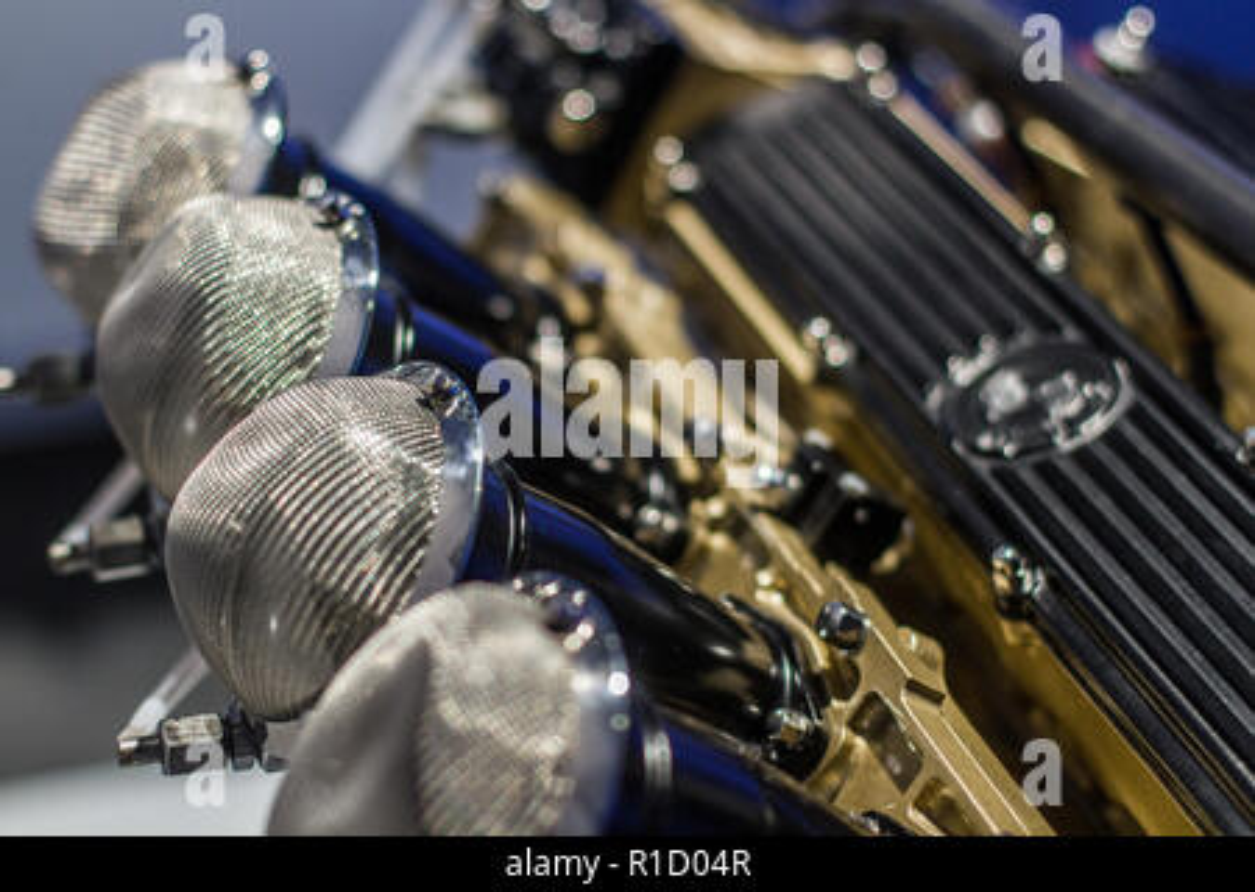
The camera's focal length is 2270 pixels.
In the real world, how wide is the mesh air filter near (x=305, y=533)? Report lengths in mm. A rough figure will do. -> Close to 75 millimeters.
